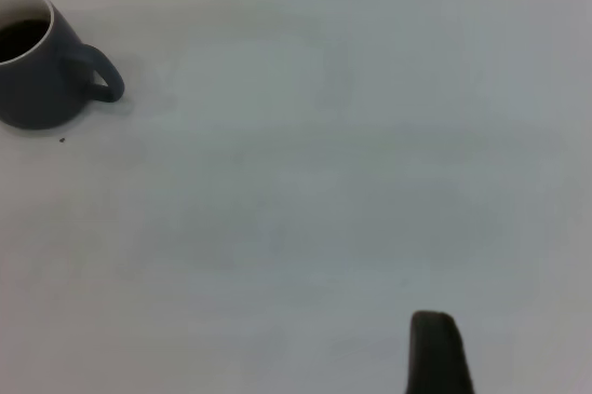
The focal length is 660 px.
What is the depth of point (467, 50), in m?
0.606
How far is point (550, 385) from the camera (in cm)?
45.4
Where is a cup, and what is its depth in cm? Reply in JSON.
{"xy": [37, 66], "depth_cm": 51.1}
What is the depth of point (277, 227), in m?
0.518
